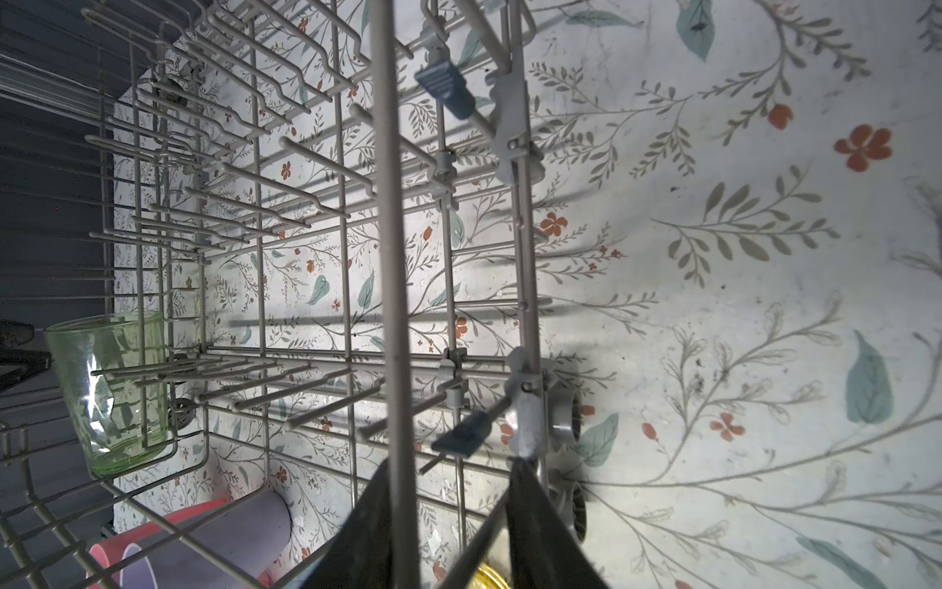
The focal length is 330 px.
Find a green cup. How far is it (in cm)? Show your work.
Location: (93, 344)
Edge pixels: (88, 317), (142, 462)
Size in pixels = √((142 − 88)² + (462 − 317)²) = 155 px
Actual size ≈ 14.6 cm
Distance = focal length × actual size / size in pixels = 330 × 14.6 / 155 = 31.1 cm
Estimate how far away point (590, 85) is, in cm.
19.0
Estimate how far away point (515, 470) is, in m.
0.09
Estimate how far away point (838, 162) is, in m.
0.14
